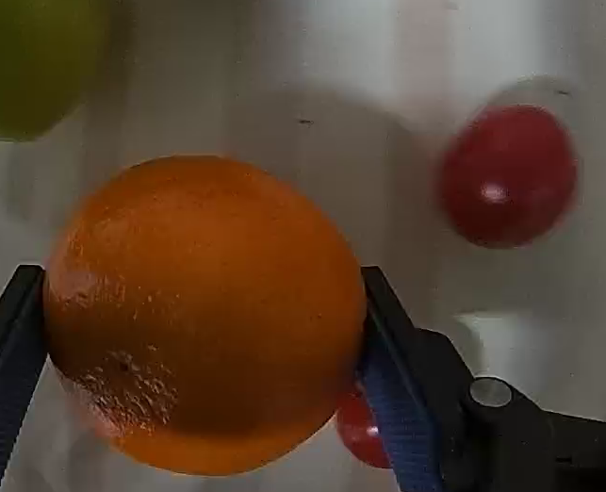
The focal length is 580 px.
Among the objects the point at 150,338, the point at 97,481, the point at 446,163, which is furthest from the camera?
the point at 97,481

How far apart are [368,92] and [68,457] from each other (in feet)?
0.436

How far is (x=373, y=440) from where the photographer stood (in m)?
0.127

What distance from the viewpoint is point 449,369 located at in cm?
8.9

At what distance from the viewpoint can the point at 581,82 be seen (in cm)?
12.3

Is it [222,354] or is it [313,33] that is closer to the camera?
[222,354]

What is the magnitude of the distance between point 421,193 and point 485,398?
0.061 metres

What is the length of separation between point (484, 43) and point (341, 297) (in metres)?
0.069

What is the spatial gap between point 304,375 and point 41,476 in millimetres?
115

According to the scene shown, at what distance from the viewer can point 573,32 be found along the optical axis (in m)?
0.121

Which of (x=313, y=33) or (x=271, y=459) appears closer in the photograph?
(x=271, y=459)

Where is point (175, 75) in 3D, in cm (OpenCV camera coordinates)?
(-3.1, -4.2, 13.7)

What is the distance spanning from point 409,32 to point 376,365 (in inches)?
2.94

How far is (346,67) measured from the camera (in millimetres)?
130

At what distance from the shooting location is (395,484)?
14.4cm

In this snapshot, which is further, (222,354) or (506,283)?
(506,283)

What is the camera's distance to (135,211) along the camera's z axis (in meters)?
0.094

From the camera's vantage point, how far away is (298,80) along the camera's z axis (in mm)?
133

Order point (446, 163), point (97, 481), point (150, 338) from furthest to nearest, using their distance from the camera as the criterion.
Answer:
point (97, 481) → point (446, 163) → point (150, 338)

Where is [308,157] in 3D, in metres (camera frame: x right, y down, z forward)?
(0.001, -0.020, 0.135)

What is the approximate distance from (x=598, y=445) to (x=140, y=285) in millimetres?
76

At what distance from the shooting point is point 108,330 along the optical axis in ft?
0.299

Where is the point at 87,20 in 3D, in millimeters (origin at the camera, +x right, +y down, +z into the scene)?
(-45, -47, 110)
